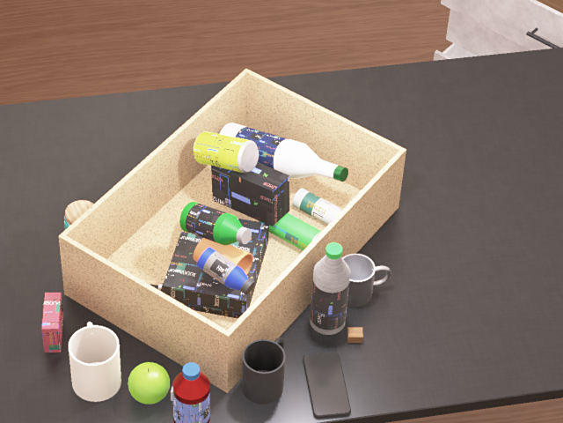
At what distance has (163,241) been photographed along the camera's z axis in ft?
10.338

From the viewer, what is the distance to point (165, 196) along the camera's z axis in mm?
3206

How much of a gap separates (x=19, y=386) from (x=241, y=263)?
48.3 cm

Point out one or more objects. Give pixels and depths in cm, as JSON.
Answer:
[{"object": "bottle", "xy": [213, 225], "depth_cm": 293.3}]

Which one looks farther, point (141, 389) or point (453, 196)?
point (453, 196)

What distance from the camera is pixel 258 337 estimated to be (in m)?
2.904

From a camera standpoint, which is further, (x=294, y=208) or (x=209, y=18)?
(x=209, y=18)

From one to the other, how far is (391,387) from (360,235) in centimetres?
34.9

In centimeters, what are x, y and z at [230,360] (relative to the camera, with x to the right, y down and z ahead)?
(-9.3, 27.4, 284.0)

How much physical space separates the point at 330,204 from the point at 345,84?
0.420 meters

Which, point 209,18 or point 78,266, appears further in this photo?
point 209,18

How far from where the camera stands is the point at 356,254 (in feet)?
10.001

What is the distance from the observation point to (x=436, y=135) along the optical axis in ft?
11.147

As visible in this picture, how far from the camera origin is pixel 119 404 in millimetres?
2874

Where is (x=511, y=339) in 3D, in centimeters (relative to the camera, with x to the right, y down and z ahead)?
(44.8, 24.9, 301.2)

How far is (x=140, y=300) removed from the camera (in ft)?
9.474

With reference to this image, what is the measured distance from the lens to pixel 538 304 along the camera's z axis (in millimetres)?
3076

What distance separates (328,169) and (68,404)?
706 mm
